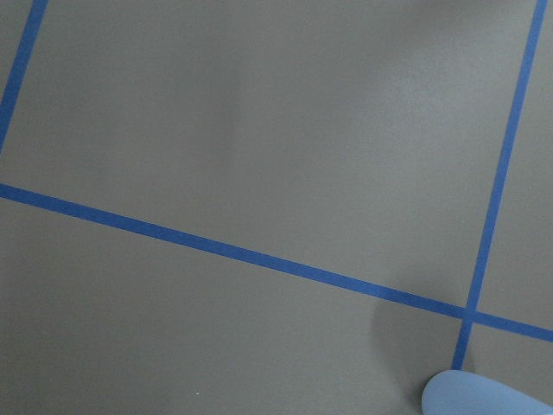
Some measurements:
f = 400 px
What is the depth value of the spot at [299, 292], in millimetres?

326 mm.

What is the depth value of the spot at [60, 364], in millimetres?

300 mm.

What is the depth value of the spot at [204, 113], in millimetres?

317 mm.

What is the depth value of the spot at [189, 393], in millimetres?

312 mm.

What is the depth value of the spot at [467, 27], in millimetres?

350 mm.

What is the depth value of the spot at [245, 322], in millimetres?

320 mm.

